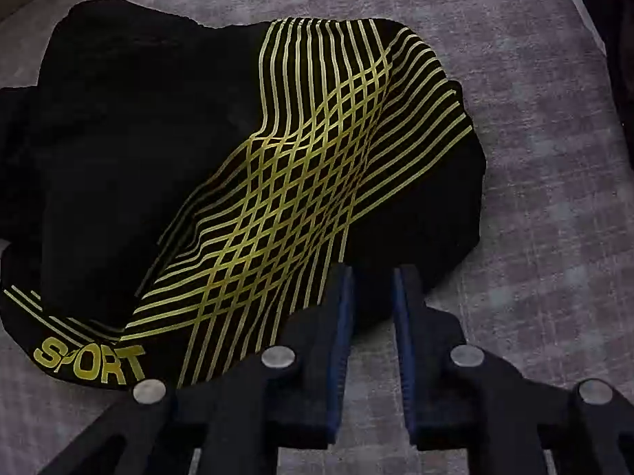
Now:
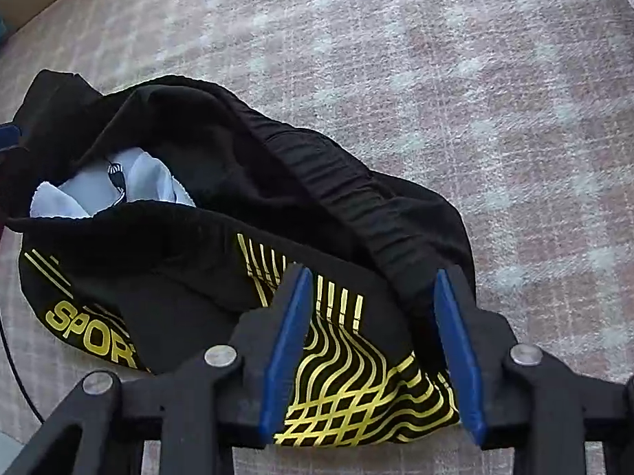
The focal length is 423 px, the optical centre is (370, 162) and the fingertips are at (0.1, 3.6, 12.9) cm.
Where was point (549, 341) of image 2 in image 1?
[537, 348]
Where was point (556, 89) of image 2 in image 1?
[533, 127]
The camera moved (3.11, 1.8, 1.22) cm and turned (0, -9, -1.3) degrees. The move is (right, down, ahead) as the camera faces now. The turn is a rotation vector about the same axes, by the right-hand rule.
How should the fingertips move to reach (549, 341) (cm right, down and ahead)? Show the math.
In image 1: (537, 348)
Lens distortion: significant, but it mostly cancels in the depth
Corrected for the turn = (537, 348) rotated by (0, 9, 1.3) degrees = (615, 368)
Parallax in x = 615 - 549 = 66 px
Pixels from centre = 615 - 370 = 245 px
Depth = (focal length * move right - pixels from centre * move ahead) / parallax = (423 * 3.11 - 245 * 1.22) / 66 = (1315.53 - 298.9) / 66 = 1016.63 / 66 = 15.4 cm
Right of the camera ≈ 7.6 cm
Down from the camera ≈ 7.6 cm
From the fingertips = (right, down, depth) - fingertips = (7.6, 7.6, 15.4) - (0.1, 3.6, 12.9) = (7.5, 4.0, 2.5) cm
Between the fingers? no
